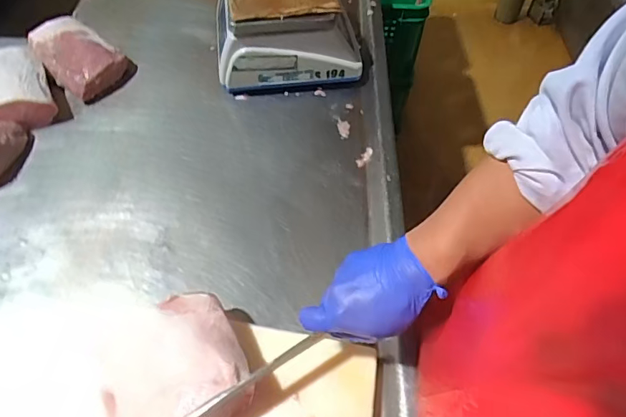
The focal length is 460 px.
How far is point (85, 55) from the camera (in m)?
0.80
